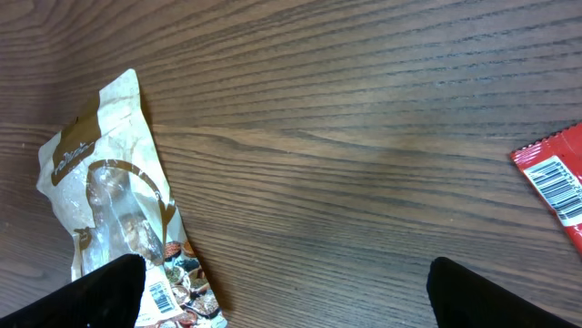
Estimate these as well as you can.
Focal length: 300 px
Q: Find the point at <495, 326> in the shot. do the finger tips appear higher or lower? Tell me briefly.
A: In the shot, the finger tips appear higher than the point at <495, 326>.
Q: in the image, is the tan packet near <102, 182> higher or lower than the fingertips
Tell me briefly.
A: The tan packet near <102, 182> is higher in the image.
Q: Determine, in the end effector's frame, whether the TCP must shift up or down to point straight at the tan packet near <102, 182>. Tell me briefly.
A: It's down in the gripper's frame.
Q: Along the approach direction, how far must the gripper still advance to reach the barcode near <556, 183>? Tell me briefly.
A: 2.4 inches.
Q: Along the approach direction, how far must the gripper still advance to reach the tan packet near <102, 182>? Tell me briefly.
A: 5.4 inches.
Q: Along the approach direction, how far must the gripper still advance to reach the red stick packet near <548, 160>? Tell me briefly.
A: 2.6 inches.
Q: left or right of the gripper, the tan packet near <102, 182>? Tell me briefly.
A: Left!
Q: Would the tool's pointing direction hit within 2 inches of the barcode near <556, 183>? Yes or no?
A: no
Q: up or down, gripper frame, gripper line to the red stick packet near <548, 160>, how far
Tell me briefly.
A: I'd say 0.4 inches up.
